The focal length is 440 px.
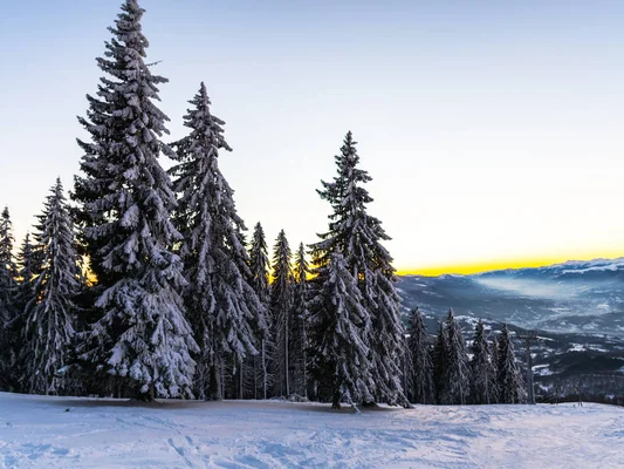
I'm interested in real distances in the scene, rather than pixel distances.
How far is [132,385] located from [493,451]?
1372 cm

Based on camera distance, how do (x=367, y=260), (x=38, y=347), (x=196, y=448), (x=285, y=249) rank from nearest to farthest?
1. (x=196, y=448)
2. (x=367, y=260)
3. (x=38, y=347)
4. (x=285, y=249)

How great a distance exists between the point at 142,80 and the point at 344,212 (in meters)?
12.6

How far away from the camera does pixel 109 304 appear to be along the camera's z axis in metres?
18.4

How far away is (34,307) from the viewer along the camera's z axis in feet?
109

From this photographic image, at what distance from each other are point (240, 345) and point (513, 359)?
50016 millimetres

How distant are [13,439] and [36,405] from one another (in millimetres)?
8749

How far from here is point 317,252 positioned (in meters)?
25.6

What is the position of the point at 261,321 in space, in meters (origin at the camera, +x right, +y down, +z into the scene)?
(-2.96, 5.13, 25.68)

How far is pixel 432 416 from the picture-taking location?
20280mm

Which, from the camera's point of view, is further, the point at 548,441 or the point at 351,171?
the point at 351,171

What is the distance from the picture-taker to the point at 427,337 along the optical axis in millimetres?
64430

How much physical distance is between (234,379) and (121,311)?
33020 mm

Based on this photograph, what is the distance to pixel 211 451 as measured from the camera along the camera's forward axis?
1024 cm

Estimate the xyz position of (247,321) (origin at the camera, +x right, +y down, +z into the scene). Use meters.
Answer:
(-3.81, 5.17, 25.87)

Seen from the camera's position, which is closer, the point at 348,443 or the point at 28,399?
the point at 348,443

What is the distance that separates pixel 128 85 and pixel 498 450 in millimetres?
20305

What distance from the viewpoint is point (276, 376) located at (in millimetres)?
56740

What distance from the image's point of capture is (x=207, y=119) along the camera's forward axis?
2546 centimetres

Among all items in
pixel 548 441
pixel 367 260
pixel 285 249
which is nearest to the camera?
pixel 548 441

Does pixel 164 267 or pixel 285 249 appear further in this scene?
pixel 285 249

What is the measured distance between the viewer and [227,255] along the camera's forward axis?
83.0 ft

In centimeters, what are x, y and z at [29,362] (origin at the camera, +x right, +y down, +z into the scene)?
(-2157, 981, 3381)
